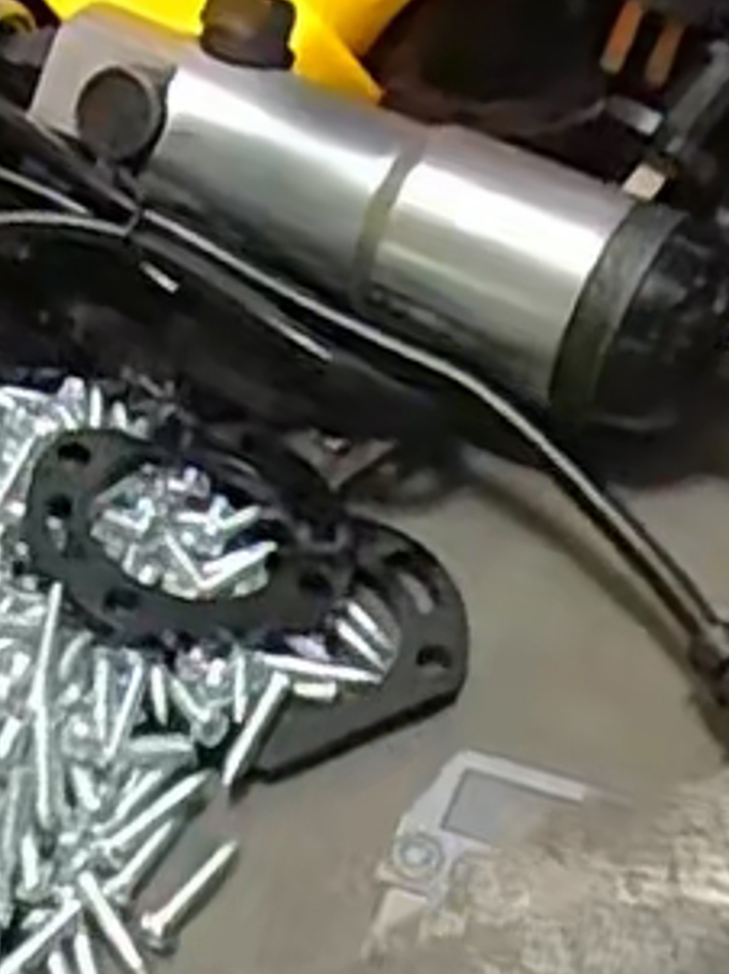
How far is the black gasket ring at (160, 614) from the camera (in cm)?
33.0
